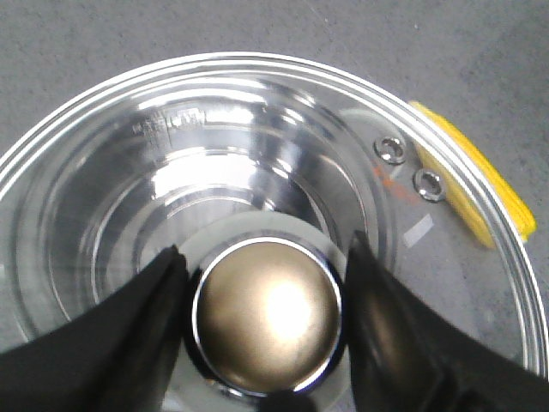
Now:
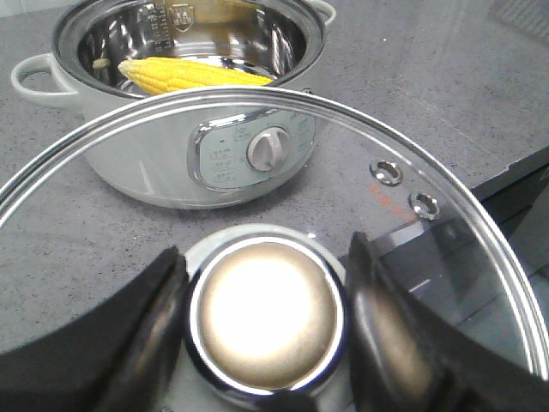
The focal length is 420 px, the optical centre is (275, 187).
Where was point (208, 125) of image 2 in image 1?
out of view
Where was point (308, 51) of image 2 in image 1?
hidden
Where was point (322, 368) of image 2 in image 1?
moved
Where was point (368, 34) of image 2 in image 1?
[411, 63]
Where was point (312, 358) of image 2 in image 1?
moved
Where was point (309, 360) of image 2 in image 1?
moved
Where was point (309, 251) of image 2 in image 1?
moved
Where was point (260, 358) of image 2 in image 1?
moved
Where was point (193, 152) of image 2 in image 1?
out of view
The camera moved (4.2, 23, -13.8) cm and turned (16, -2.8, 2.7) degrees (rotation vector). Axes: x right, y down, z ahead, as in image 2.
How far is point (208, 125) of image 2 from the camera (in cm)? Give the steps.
In image 1: out of view, so can't triangulate
Estimated depth ≈ 31.6 cm
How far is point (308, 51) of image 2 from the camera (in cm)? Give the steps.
In image 1: hidden, so can't triangulate
Estimated depth ≈ 36.5 cm
